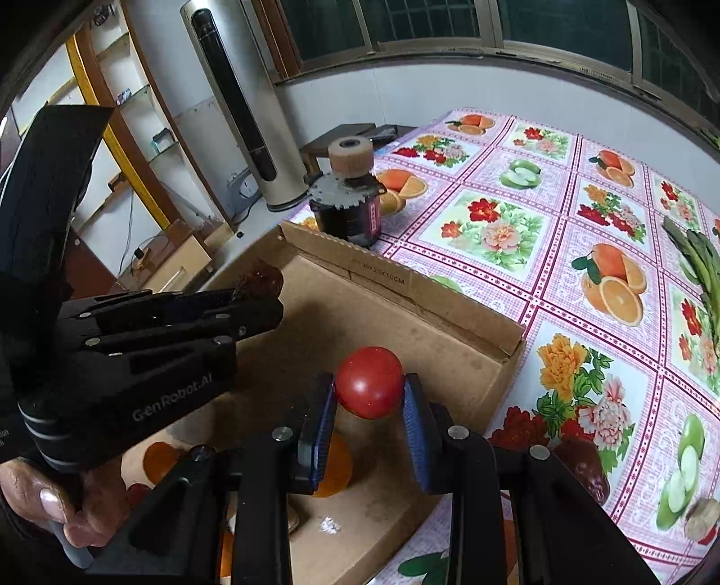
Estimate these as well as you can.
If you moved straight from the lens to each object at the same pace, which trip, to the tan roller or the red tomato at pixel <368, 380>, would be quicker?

the red tomato

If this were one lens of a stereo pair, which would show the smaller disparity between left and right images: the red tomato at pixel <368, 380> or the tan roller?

the tan roller

